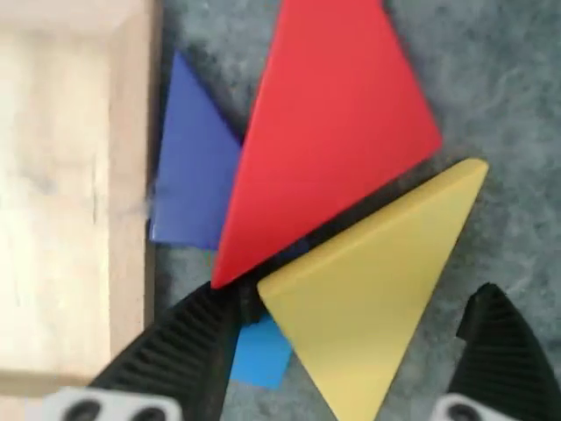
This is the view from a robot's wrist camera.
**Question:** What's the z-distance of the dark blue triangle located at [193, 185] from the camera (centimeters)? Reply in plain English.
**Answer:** The distance from the camera to the dark blue triangle located at [193, 185] is 11 cm.

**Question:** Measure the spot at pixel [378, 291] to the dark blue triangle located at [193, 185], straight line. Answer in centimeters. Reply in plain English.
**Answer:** distance from the spot at pixel [378, 291] to the dark blue triangle located at [193, 185] is roughly 6 cm

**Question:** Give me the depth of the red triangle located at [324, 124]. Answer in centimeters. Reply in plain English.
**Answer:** From the lens, the red triangle located at [324, 124] is about 10 cm away.

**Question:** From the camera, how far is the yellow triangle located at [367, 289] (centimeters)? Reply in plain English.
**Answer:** The yellow triangle located at [367, 289] has a depth from the camera of 11 cm.

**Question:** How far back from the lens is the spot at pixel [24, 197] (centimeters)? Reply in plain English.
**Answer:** Relative to the camera, the spot at pixel [24, 197] sits at a depth of 11 cm.

